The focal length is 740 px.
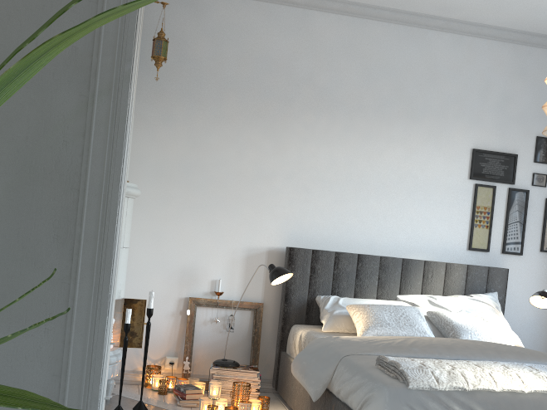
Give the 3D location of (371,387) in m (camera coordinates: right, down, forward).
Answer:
(0.44, 0.82, 3.25)

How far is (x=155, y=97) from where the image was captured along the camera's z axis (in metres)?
5.11

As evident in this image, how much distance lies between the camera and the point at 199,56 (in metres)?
5.18

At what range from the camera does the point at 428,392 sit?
3.15 m

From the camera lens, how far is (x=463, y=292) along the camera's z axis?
211 inches

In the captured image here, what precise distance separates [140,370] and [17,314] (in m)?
3.85

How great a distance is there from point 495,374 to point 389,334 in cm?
121

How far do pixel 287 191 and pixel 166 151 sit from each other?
898mm

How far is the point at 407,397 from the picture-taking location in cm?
313

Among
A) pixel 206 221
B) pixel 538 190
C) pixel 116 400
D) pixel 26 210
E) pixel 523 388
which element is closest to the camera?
pixel 26 210

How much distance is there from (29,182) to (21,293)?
205 millimetres

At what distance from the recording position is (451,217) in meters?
5.52

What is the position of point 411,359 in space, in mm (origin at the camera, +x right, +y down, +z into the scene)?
(652, 732, 3443)

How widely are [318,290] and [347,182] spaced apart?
83cm

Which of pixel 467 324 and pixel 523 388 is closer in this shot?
pixel 523 388

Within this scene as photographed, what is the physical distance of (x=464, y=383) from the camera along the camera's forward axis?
319 centimetres

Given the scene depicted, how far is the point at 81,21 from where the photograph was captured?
1.39 m

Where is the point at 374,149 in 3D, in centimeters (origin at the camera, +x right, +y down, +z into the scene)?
(74, -40, 541)

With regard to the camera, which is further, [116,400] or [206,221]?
[206,221]

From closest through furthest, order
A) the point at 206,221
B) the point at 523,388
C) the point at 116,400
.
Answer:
the point at 523,388, the point at 116,400, the point at 206,221

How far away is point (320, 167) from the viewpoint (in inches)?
210

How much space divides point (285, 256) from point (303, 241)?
20cm

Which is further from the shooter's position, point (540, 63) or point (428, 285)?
point (540, 63)
